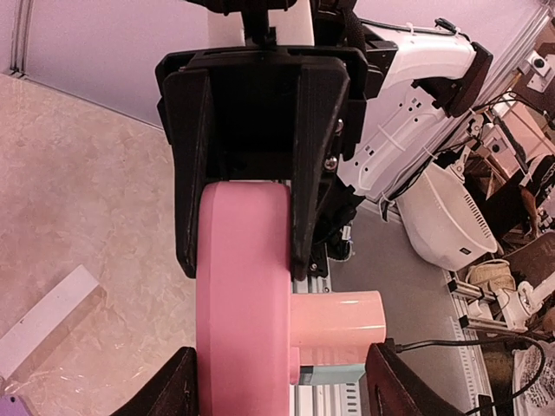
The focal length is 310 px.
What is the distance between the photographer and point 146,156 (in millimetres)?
521

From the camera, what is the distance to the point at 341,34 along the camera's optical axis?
0.645ft

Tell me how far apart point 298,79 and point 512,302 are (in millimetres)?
1057

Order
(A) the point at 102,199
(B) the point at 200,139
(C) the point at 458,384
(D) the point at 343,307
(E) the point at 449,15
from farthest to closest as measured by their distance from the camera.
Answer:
(C) the point at 458,384, (E) the point at 449,15, (A) the point at 102,199, (D) the point at 343,307, (B) the point at 200,139

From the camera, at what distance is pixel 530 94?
51.4 centimetres

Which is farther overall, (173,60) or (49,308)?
(49,308)

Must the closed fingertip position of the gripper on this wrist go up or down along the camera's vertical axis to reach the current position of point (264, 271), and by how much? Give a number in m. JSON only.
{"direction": "up", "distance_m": 0.031}

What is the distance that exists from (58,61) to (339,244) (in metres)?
0.766

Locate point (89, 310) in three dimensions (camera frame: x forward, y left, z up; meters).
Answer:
(0.309, 0.229, -0.124)

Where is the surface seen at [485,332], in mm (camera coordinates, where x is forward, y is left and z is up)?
(680, -583, -350)

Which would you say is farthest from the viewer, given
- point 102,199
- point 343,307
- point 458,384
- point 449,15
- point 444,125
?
point 444,125

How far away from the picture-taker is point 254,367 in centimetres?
8.5

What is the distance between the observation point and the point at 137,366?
11.71 inches

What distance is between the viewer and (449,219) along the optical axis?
25.72 inches

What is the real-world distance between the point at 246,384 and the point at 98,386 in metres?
0.294

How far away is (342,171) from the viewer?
482 millimetres

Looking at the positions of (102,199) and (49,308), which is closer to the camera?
(49,308)

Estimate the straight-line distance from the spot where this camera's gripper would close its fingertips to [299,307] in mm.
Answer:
35

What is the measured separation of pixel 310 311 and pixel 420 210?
0.699 metres

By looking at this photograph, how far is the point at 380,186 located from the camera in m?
0.795

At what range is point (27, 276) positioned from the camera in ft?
0.935

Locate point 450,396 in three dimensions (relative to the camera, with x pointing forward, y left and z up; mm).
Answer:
(478, -354, -387)

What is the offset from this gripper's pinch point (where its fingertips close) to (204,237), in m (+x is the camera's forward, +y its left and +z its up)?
(0.001, 0.025, 0.041)

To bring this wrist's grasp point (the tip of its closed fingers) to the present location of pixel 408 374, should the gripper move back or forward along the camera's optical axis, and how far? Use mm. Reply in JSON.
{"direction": "back", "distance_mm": 23}

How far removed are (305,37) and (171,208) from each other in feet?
1.319

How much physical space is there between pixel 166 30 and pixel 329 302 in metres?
0.595

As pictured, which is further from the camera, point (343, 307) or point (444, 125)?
point (444, 125)
